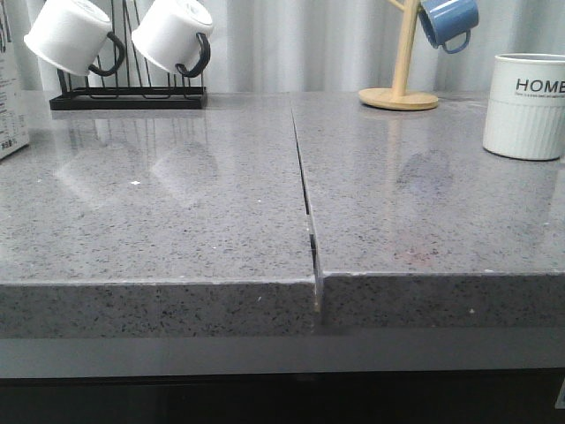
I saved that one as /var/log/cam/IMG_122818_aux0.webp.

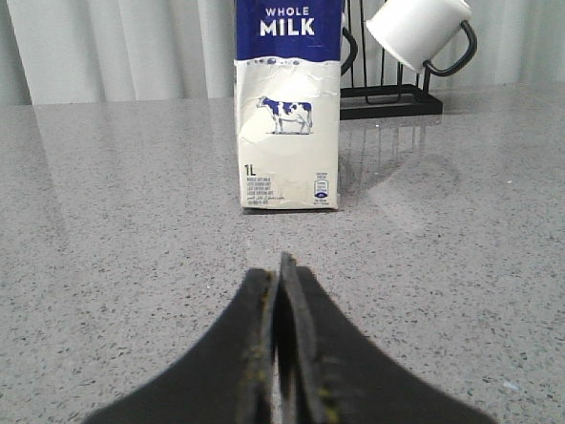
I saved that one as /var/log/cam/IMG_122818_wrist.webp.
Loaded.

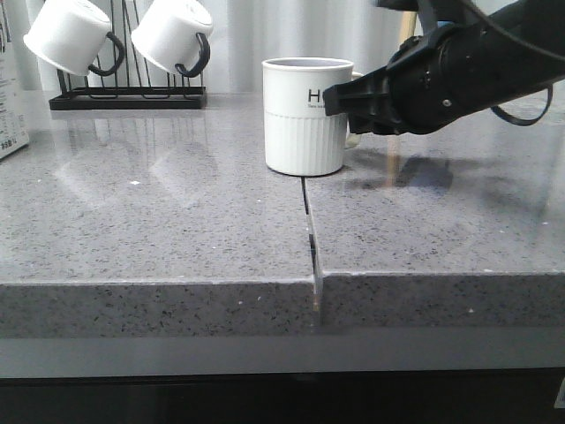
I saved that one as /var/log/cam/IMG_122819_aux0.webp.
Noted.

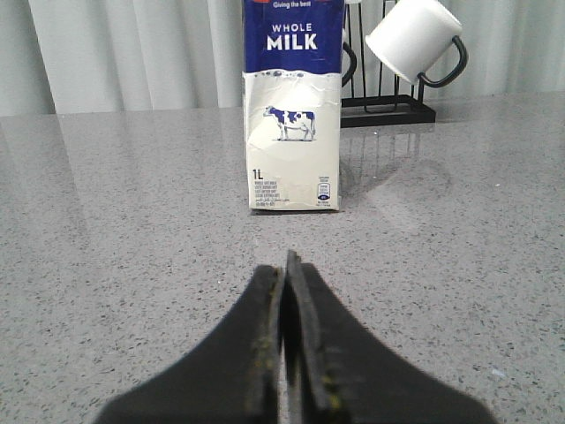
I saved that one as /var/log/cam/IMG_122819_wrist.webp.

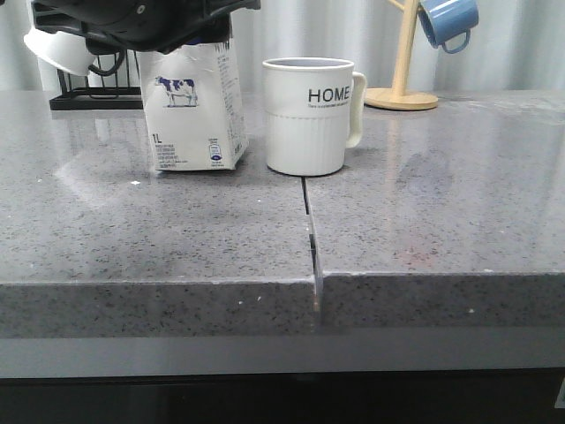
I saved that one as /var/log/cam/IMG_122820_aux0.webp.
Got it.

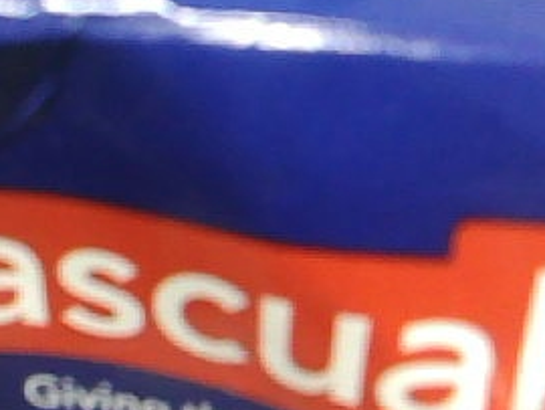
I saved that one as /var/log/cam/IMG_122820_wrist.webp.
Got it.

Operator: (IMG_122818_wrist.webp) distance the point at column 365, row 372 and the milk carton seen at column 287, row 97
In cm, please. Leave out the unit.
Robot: 26.8
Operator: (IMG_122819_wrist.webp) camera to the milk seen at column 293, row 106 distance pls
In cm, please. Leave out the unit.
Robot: 32.3
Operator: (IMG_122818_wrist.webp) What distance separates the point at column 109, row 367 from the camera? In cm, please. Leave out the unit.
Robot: 22.2
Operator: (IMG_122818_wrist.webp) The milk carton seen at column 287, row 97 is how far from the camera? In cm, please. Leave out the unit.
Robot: 31.9
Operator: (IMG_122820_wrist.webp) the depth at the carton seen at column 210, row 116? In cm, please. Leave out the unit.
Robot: 5.1
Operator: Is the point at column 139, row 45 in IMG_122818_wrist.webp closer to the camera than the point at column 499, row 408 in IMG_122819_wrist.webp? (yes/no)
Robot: No
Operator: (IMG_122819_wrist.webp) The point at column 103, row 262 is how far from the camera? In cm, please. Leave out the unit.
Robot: 30.5
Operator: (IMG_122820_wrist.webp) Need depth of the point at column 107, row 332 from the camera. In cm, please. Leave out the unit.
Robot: 6.0
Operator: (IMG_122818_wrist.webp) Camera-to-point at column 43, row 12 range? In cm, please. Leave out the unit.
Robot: 69.3
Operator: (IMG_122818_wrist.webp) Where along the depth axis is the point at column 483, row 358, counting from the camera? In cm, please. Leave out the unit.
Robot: 21.7
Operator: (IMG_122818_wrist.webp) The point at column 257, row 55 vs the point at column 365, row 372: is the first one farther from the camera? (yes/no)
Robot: Yes
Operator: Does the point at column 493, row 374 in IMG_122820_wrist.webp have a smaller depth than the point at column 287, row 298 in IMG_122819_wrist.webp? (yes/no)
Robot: Yes
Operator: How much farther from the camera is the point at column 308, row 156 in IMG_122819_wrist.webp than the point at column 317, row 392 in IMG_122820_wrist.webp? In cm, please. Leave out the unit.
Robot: 27.5
